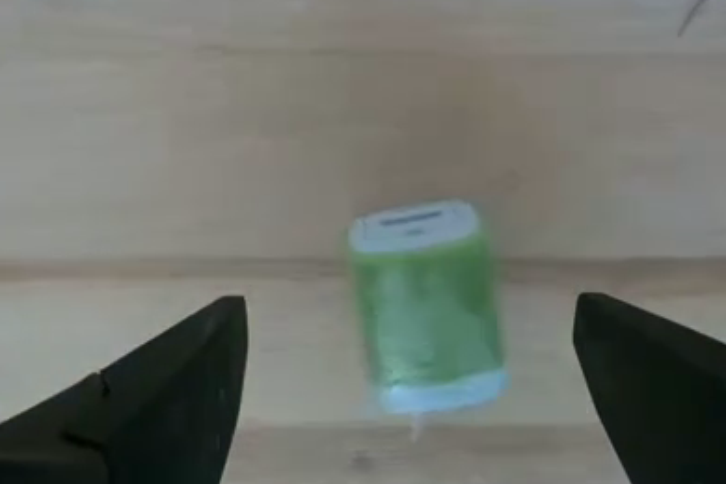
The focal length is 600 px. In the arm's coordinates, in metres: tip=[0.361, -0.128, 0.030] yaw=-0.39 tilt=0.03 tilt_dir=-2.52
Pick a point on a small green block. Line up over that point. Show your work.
Small green block: at (427, 309)
Where the gripper would land: (402, 265)
Offset right in the picture ≈ 0.005 m
Offset up in the picture ≈ -0.010 m
Picture right, in the arm's axes = (cos(yaw), sin(yaw)) = (cos(-0.39), sin(-0.39)) = (0.925, -0.380)
Picture up, in the arm's axes = (-sin(yaw), cos(yaw)) = (0.380, 0.925)
Move = offset right × picture right + offset up × picture up = 0.005 × (0.925, -0.380) + (-0.010) × (0.380, 0.925) = (0.001, -0.011) m
Goal = tip + move = (0.361, -0.128) + (0.001, -0.011) = (0.362, -0.139) m
Distance to move = √(0.001² + (-0.011)²) = 0.011 m
Lined up already (within 0.02 m)? 0.011 < 0.02, so yes
